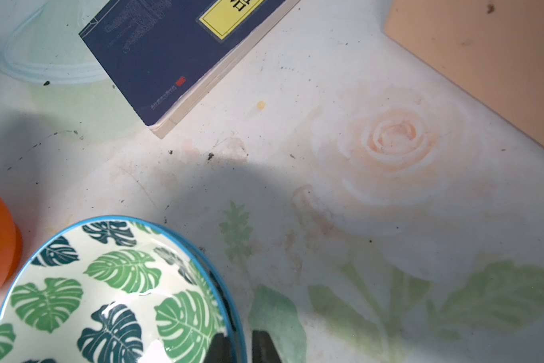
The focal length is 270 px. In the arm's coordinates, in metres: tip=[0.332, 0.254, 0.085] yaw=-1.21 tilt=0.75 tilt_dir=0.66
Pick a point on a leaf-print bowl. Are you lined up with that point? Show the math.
Leaf-print bowl: at (116, 307)
Going straight down, the gripper lands at: (264, 309)
Gap right in the image ≈ -0.082 m
Gap up in the image ≈ 0.001 m
Image right, in the arm's axes = (cos(yaw), sin(yaw)) = (cos(-1.21), sin(-1.21)) = (0.353, -0.936)
Image up, in the arm's axes = (-sin(yaw), cos(yaw)) = (0.936, 0.353)
Move = gap right * image right + gap up * image up = -0.082 * (0.353, -0.936) + 0.001 * (0.936, 0.353) = (-0.028, 0.077) m
Goal = tip + move = (0.332, 0.254) + (-0.028, 0.077) = (0.304, 0.331) m
Distance to move = sqrt((-0.028)^2 + 0.077^2) = 0.082 m
Lined up (within 0.02 m)? 0.082 >= 0.02, so no
